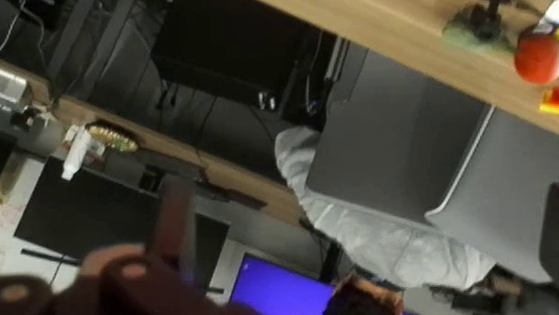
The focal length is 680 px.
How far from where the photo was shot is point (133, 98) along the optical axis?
3.381m

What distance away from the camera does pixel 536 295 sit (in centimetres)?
316.0

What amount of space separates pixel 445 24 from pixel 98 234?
7.071 feet

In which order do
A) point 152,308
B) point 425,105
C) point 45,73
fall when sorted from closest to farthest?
point 152,308, point 425,105, point 45,73

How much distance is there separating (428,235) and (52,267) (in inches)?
78.23

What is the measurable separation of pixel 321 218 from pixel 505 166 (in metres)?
0.487

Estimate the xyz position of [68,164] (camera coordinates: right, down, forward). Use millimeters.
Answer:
(-895, 27, 2847)

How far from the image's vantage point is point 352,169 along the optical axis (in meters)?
1.728

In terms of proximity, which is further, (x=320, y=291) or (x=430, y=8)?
(x=320, y=291)

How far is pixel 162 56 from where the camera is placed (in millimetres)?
2561

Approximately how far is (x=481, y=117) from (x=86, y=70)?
205.1 centimetres

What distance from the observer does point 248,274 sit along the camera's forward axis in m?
3.065

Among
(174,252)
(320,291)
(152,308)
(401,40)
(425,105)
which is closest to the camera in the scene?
(152,308)

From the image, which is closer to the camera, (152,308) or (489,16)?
(152,308)

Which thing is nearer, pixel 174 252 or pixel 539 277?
pixel 174 252

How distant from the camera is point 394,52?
1325 mm

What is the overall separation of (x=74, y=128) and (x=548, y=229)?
2.878 metres

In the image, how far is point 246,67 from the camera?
2.530m

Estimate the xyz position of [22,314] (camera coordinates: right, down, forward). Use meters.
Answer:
(-0.039, 0.024, 0.103)

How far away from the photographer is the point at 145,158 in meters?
2.949

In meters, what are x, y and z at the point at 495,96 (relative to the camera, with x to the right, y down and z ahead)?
(0.423, -0.122, 1.360)

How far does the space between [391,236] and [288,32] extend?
3.610 ft

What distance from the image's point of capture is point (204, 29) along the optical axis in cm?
257.7
